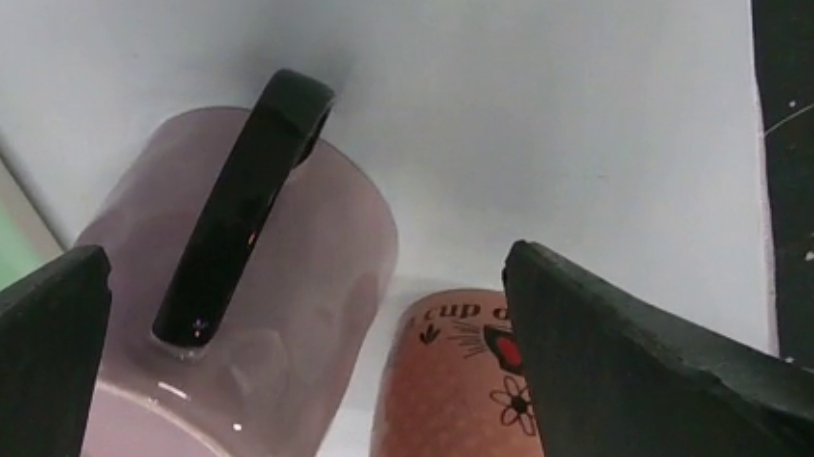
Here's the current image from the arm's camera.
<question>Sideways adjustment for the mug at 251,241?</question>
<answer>Left: 0.012 metres</answer>
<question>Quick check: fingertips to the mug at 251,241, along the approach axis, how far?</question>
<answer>0.010 metres</answer>
